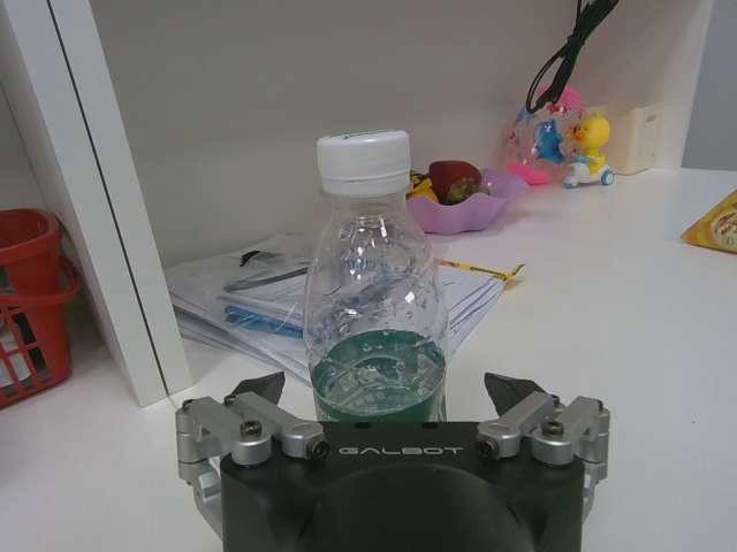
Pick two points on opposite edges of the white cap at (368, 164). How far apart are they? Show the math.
True size ≈ 3.0 cm
Edge pixels: (319, 168), (409, 161)
Apparent size = sqrt((409 - 319)^2 + (168 - 161)^2) = 90 px
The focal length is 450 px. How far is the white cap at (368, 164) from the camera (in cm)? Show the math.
Distance = focal length * true size / apparent size = 450 * 3.0 / 90 = 15.0 cm
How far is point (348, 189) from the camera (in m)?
0.149
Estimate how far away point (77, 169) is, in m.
0.253
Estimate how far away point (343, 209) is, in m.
0.158
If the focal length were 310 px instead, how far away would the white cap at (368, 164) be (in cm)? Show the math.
Distance = focal length * true size / apparent size = 310 * 3.0 / 90 = 10.3 cm
